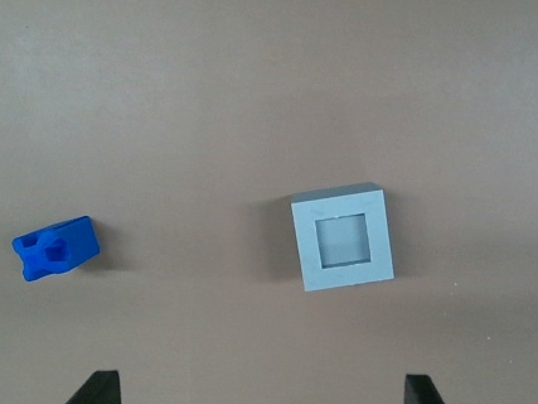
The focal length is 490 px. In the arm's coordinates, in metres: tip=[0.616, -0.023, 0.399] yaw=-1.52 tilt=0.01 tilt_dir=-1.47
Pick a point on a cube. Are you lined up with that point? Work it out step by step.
Cube: at (339, 224)
Where the gripper would land: (292, 208)
Offset right in the picture ≈ 0.048 m
Offset up in the picture ≈ -0.007 m
Picture right, in the arm's axes = (cos(yaw), sin(yaw)) = (cos(-1.52), sin(-1.52)) = (0.051, -0.999)
Picture up, in the arm's axes = (-sin(yaw), cos(yaw)) = (0.999, 0.051)
Move = offset right · picture right + offset up · picture up = 0.048 · (0.051, -0.999) + (-0.007) · (0.999, 0.051) = (-0.005, -0.048) m
Goal = tip + move = (0.616, -0.023) + (-0.005, -0.048) = (0.611, -0.071) m
Distance to move = √((-0.005)² + (-0.048)²) = 0.048 m
Lined up (within 0.02 m)? 0.048 ≥ 0.02, so no
